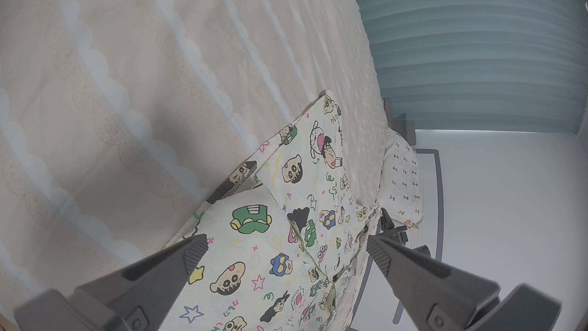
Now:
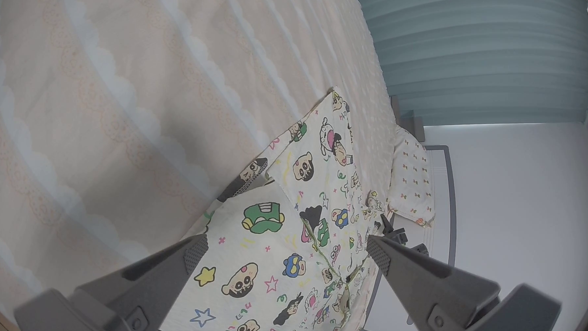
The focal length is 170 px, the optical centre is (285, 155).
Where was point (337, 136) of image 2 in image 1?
[327, 139]
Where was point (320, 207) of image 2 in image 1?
[307, 209]
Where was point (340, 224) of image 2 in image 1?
[328, 225]
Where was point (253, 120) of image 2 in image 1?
[244, 123]
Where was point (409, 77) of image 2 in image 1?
[403, 81]
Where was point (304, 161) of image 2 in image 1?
[293, 164]
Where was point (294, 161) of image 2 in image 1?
[283, 164]
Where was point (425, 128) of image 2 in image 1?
[417, 131]
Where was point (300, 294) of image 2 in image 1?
[286, 292]
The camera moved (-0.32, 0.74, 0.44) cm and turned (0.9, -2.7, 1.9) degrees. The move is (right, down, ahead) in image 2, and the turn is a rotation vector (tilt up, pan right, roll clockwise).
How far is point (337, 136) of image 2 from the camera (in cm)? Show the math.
Match in image 1: (327, 139)
Lens distortion: small
Corrected for the turn = (327, 139) rotated by (-0.9, 2.7, -1.9) degrees = (335, 140)
Parallax in y = 140 - 136 = 4 px, too small to triangulate
Depth ≈ 31.3 cm
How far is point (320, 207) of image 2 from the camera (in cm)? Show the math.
Match in image 1: (307, 209)
Lens distortion: small
Corrected for the turn = (307, 209) rotated by (-0.9, 2.7, -1.9) degrees = (317, 211)
Parallax in y = 211 - 207 = 4 px, too small to triangulate
Depth ≈ 25.6 cm
